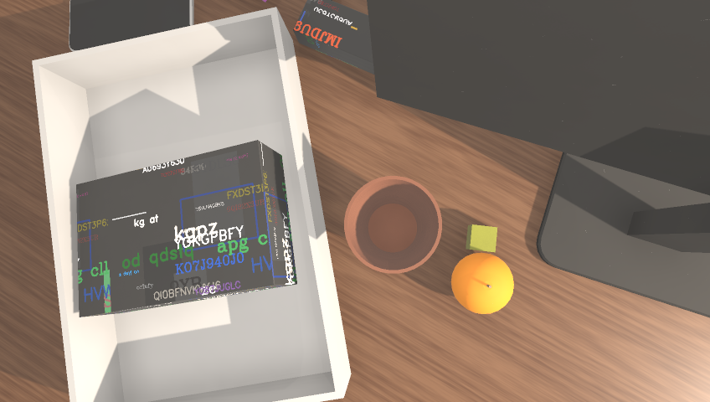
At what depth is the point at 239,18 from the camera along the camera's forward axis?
451 millimetres

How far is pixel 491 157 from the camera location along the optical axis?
49.3cm

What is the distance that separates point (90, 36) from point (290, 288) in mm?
382

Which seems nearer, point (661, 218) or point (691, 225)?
point (691, 225)

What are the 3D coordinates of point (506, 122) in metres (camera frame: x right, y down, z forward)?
(0.110, -0.057, 0.330)

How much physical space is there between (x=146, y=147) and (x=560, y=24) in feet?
1.53

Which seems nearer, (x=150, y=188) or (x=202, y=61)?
(x=150, y=188)

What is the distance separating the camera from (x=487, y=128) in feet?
1.17

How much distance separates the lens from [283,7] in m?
0.53

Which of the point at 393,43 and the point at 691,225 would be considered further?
the point at 691,225

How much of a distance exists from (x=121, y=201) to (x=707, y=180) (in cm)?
49.7

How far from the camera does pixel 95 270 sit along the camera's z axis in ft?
1.46

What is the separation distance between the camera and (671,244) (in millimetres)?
435

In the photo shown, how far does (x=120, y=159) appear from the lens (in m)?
0.52

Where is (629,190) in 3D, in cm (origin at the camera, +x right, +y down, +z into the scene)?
(28.5, -1.1, 46.8)

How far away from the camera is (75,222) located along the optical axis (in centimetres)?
47.5

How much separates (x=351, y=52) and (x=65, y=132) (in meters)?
0.32
